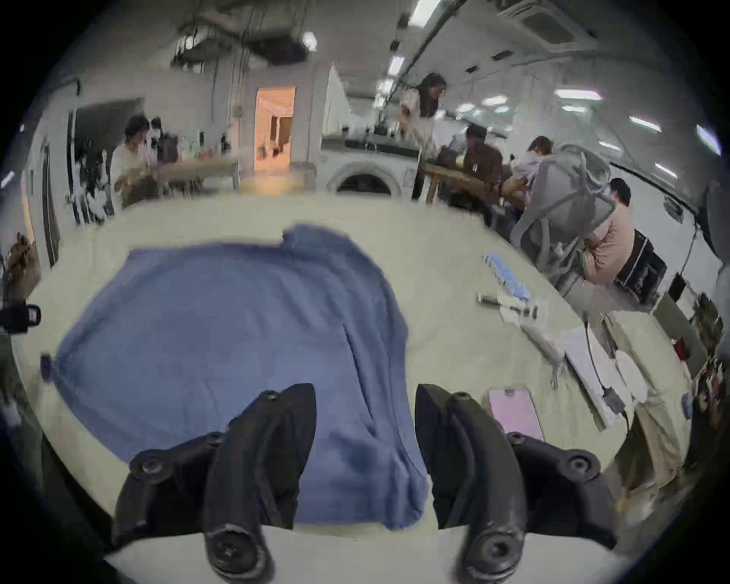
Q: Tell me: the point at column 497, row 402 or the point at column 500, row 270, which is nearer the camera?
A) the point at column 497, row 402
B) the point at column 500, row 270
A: A
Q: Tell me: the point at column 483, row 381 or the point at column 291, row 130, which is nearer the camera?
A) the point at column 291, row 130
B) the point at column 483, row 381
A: B
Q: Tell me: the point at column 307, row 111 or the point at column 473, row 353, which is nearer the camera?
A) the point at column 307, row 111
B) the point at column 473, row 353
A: B
